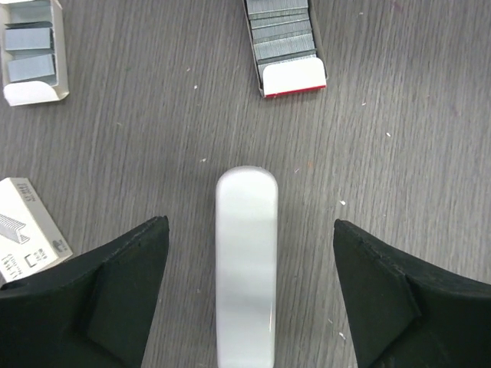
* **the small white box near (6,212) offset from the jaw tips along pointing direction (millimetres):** 22
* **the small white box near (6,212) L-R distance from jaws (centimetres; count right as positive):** -13.5
